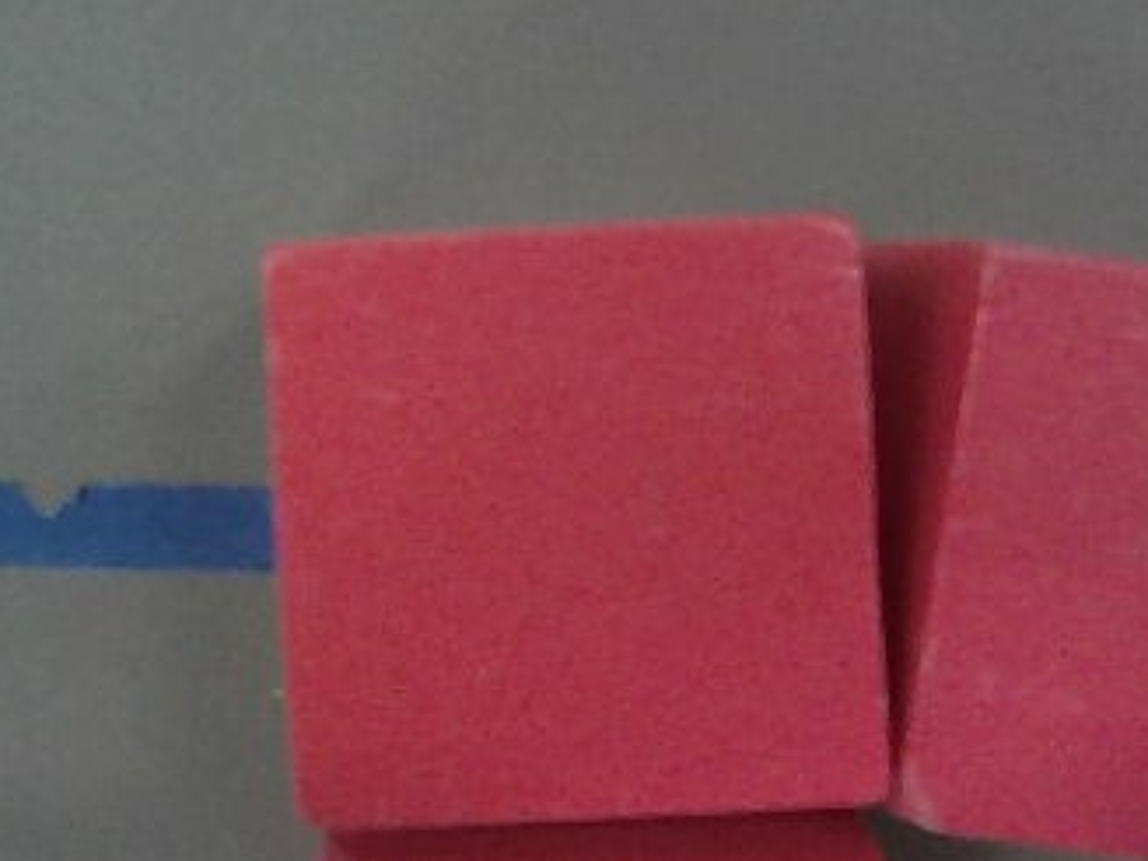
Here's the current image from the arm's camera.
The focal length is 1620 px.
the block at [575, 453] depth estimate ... 140 mm
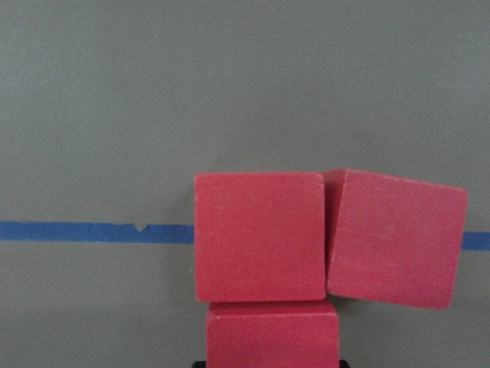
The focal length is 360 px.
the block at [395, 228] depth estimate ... 144 mm
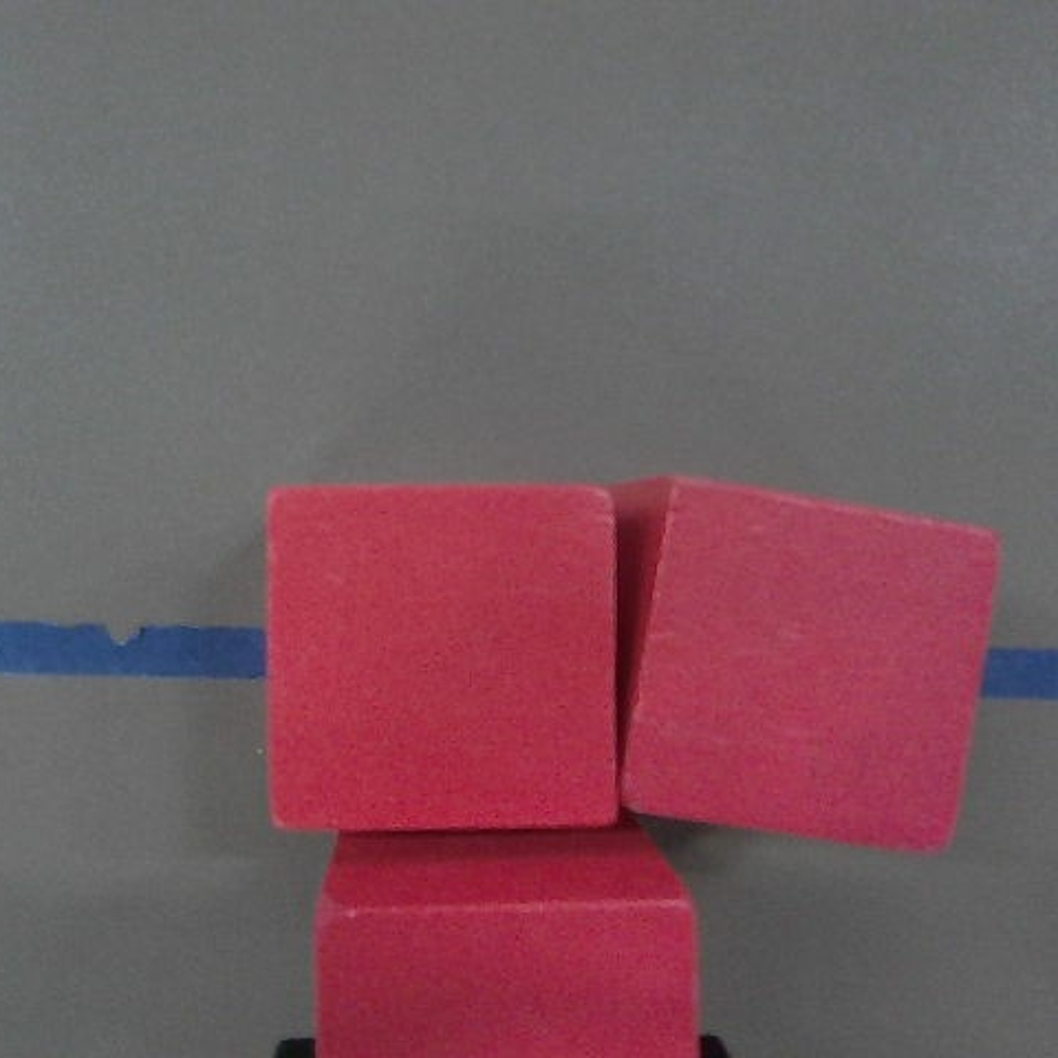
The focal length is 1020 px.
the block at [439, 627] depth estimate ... 152 mm
